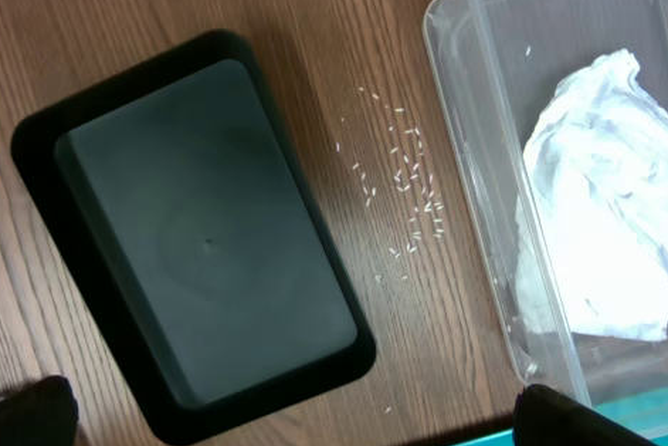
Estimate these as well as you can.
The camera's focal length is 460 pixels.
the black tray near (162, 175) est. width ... 19.1 cm
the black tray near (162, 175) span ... 28.6 cm
